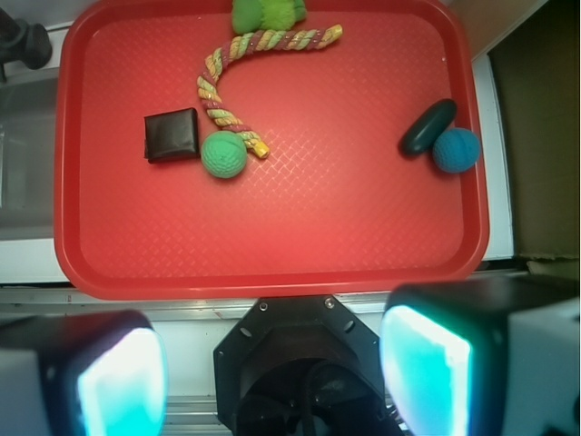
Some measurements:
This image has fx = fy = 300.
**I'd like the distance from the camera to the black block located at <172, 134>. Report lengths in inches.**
About 10.6 in.

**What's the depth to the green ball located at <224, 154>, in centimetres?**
The camera is 25.4 cm from the green ball located at <224, 154>.

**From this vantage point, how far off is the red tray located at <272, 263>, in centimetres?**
28.3 cm or so.

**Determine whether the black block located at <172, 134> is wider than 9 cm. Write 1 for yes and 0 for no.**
0

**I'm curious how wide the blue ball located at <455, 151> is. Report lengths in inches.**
Around 1.7 in, I'd say.

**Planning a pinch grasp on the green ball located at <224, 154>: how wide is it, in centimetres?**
Just about 3.9 cm.

